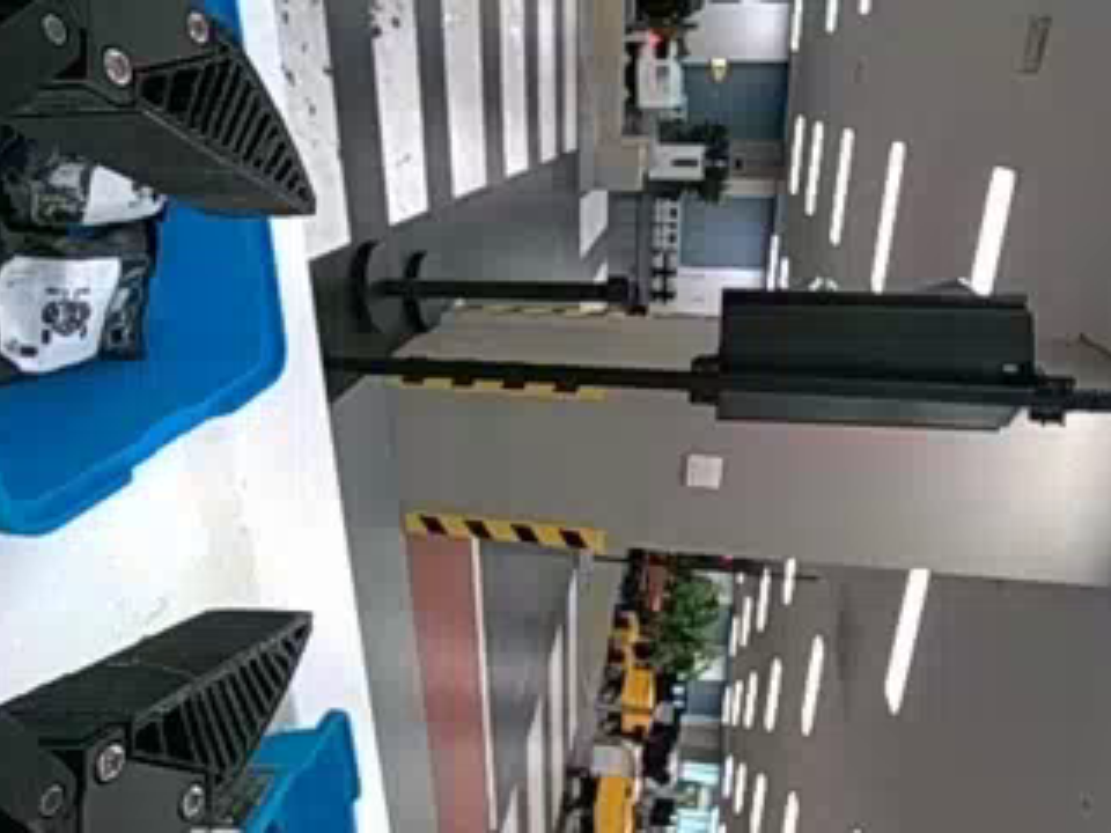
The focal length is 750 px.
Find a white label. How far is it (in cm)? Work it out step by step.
Position in the image: (50, 293)
Opposite edges: (57, 262), (57, 369)
Apparent span = 369 - 262 = 107 px
Real span ~ 5.6 cm
Depth = focal length * real span / apparent span = 750 * 5.6 / 107 = 39.3 cm
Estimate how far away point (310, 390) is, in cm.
70.4
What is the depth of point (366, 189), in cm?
250.5
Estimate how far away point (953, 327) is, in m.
1.74
